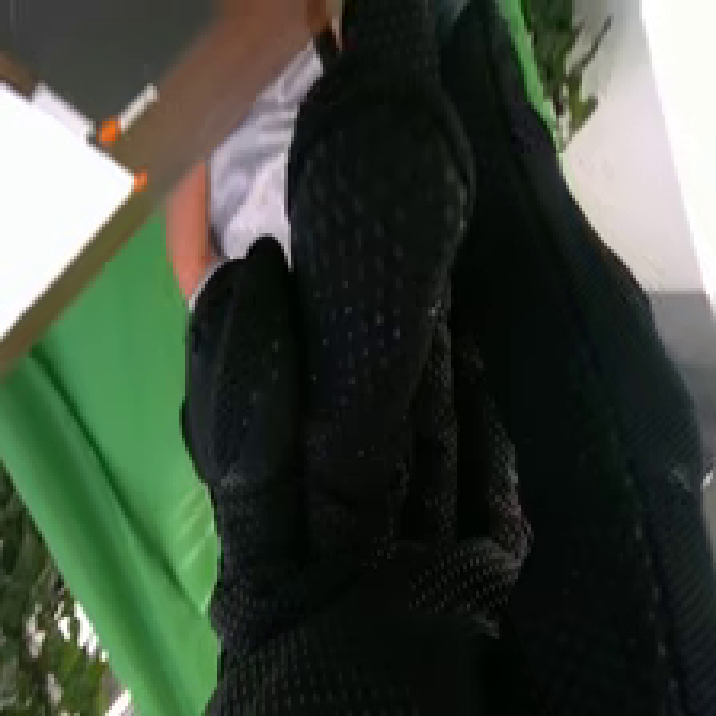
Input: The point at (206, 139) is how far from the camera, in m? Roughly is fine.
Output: That's 0.31 metres.
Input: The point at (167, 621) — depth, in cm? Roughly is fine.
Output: It's 131 centimetres away.
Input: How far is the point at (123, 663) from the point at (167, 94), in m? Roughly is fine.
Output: Around 1.42 metres, point to point.
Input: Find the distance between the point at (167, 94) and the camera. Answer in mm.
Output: Depth: 228 millimetres.
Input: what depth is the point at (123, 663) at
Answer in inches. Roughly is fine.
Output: About 49 inches from the camera.
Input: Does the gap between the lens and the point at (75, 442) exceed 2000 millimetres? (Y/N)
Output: N
